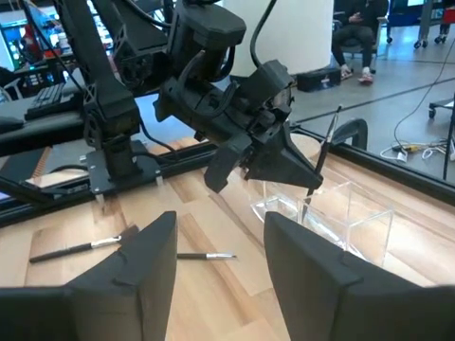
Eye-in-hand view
TCP centering move for the makeup brush at (74, 249) ... 17.3 centimeters left; 18.7 centimeters down.
remaining end effector advance to the makeup brush at (74, 249) ... 25.5 centimeters.
